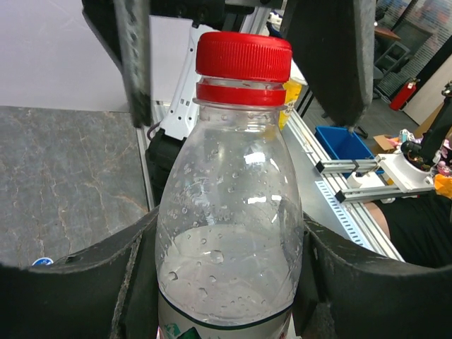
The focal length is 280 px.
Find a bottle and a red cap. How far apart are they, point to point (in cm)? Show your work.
Bottle: pixel (229, 236), depth ≈ 8.7 cm
Red cap: pixel (227, 54), depth ≈ 8.0 cm
Offset across the image ≈ 5.4 cm
Depth offset = 8.7 - 8.0 = 0.7 cm
Total distance = sqrt(offset across the image^2 + depth offset^2) = sqrt(5.4^2 + 0.7^2) = 5.4 cm
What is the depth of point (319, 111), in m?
2.903
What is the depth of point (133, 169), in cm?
62.0
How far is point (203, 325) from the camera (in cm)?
9.0
